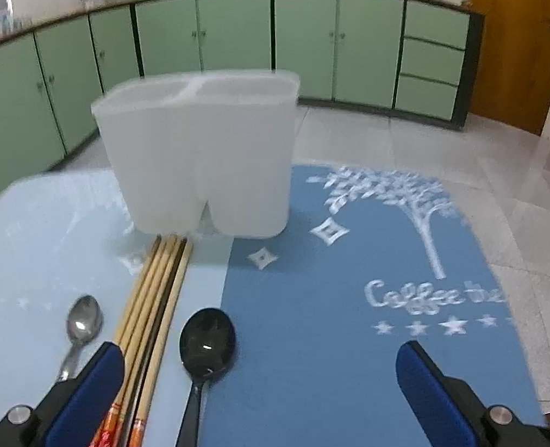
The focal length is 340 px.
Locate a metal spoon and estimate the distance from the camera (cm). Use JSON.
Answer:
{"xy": [80, 329], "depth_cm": 19.7}

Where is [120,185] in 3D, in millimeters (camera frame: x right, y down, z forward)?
(-133, -35, 267)

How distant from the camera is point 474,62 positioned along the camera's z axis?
58.98 inches

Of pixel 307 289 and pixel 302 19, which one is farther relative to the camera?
pixel 302 19

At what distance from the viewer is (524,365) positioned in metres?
0.17

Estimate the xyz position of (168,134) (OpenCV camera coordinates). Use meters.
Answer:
(-0.078, -0.067, 0.232)

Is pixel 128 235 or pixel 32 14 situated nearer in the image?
pixel 128 235

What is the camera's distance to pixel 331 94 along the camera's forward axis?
1896mm

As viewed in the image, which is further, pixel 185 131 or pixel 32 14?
pixel 32 14

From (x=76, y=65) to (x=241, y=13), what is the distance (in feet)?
3.19

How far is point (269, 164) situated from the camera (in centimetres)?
24.8

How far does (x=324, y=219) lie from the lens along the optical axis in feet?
0.97

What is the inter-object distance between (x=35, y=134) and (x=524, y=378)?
178.3 centimetres

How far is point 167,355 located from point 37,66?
163.1 cm

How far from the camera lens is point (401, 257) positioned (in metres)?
0.26

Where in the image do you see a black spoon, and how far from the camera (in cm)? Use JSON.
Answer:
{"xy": [200, 377], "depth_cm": 17.4}

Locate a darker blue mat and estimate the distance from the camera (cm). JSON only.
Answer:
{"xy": [368, 387], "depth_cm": 17.6}

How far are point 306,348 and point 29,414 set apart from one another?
168 mm

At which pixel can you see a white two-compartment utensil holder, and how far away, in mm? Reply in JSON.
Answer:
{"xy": [200, 153], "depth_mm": 248}

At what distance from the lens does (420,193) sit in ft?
1.09

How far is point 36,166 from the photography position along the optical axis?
4.244ft
